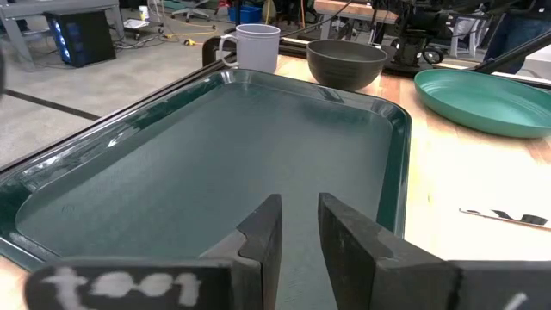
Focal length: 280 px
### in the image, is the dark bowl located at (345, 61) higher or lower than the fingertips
Higher

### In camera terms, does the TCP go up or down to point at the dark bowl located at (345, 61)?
Up

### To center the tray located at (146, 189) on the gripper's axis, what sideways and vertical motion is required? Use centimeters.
Left by 14.4cm, down by 7.0cm

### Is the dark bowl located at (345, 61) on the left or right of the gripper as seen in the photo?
Right

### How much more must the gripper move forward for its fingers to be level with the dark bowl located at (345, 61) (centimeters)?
About 41.2cm

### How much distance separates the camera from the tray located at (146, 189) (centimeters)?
About 28.2cm

